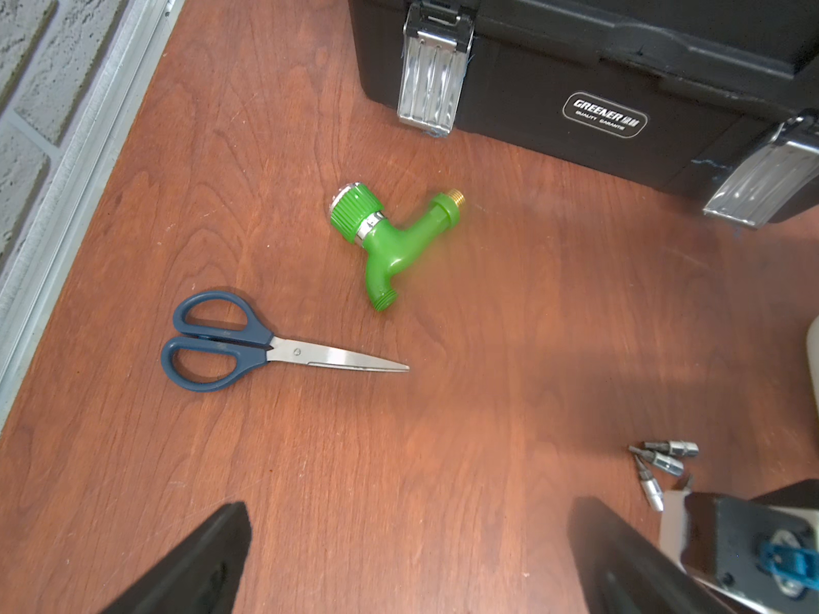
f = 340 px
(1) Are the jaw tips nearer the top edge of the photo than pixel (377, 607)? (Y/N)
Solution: Y
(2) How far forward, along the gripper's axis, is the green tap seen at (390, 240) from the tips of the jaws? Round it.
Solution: 18 centimeters
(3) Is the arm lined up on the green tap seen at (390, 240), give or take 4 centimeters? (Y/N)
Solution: Y
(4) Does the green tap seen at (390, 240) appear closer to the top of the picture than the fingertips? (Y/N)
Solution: Y
